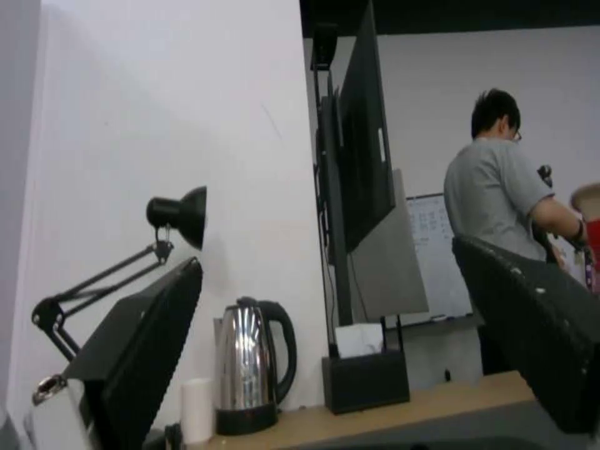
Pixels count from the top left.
Tell me the distance between the surface at <322, 423> and the surface at <434, 374>. Give it in cm. Reply in plain English.
Best guess: 236.1 cm.
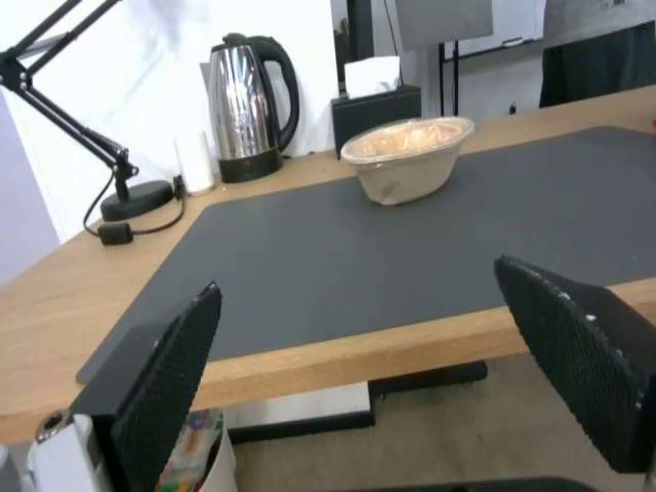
Tell me the distance between the surface at <251, 425> and the surface at <562, 344>. Give it in cm. Reply in plain English.
Best guess: 135.6 cm.
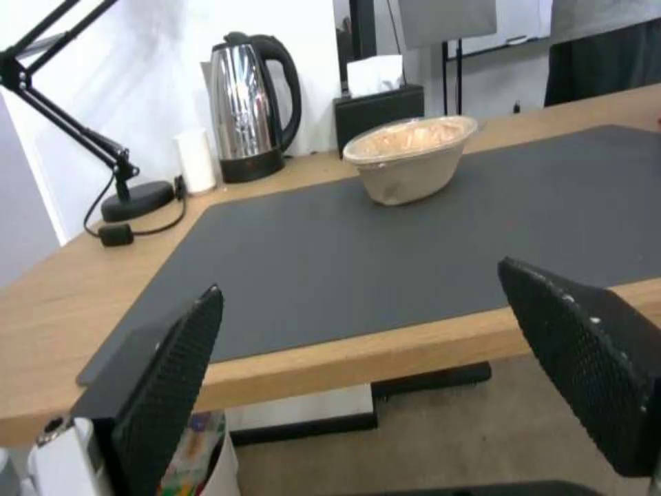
Tell me the distance between the surface at <193, 373> and the surface at <65, 307>. Give it in cm. Reply in plain English.
Best guess: 39.4 cm.
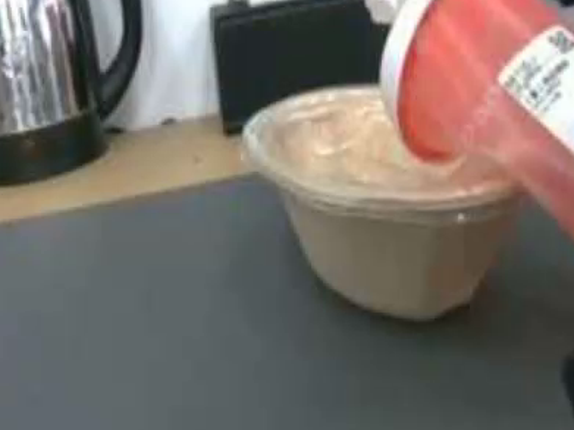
Tell me the distance between the surface at <84, 282> and the surface at <287, 239>. Give it in cm. Reply in plain English.
Best guess: 13.9 cm.
